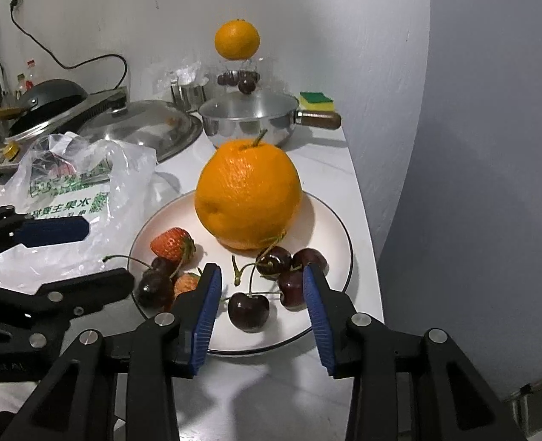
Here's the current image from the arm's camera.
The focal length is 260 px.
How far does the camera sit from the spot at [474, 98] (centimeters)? 24.1 centimeters
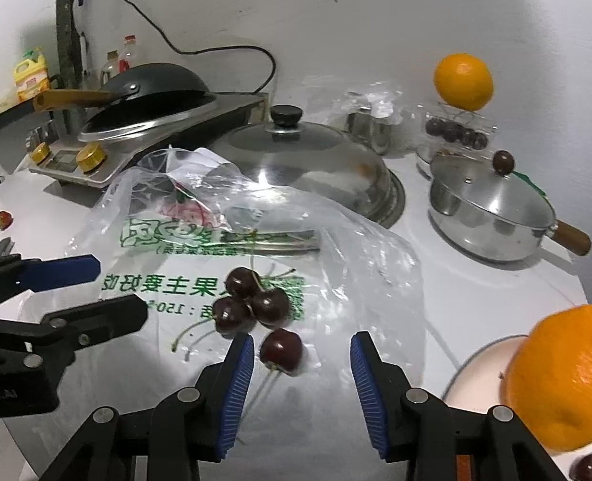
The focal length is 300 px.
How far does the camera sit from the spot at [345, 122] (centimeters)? 49.3 centimeters
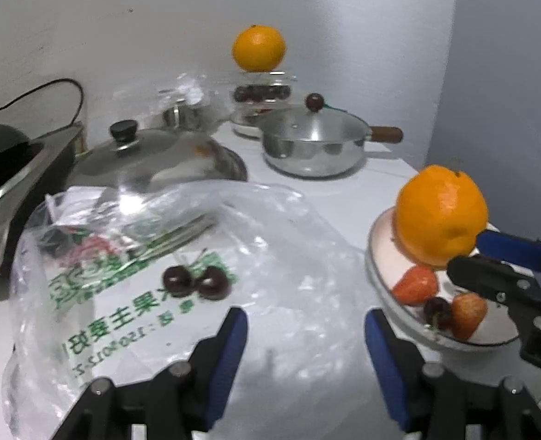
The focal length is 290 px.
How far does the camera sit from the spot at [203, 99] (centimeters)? 48.3 centimeters
